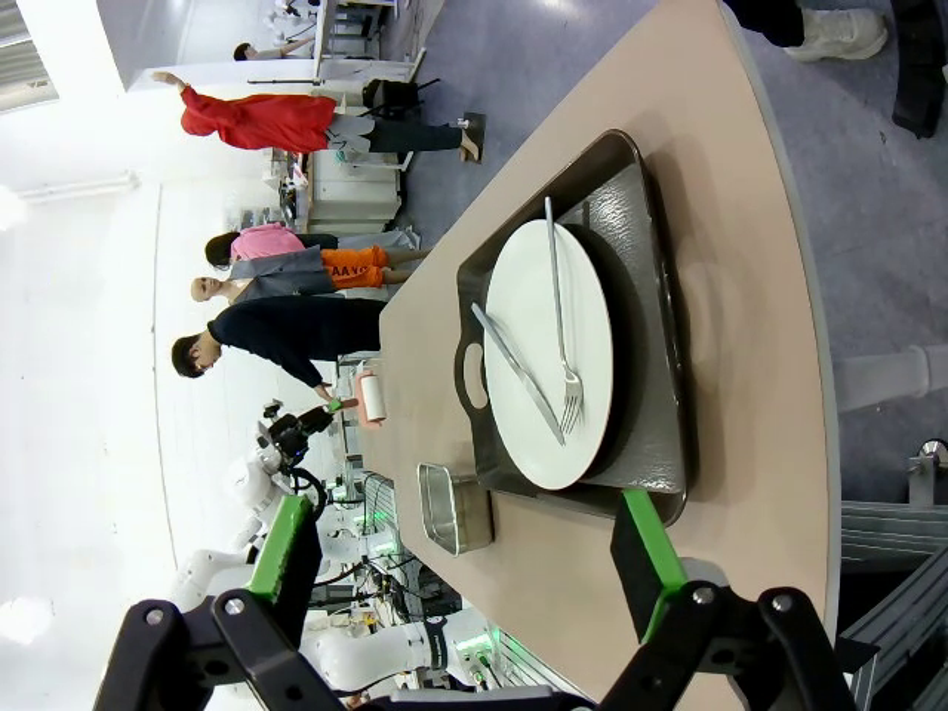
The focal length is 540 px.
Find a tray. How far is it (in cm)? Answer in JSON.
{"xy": [603, 196], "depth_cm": 42.9}
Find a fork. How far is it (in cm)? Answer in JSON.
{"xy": [573, 385], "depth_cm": 47.0}
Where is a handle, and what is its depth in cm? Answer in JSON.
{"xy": [548, 203], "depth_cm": 46.4}
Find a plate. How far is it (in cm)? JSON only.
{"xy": [522, 311], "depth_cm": 55.5}
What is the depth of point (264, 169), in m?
5.17
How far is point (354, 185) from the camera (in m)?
4.38
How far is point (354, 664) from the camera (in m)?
1.00
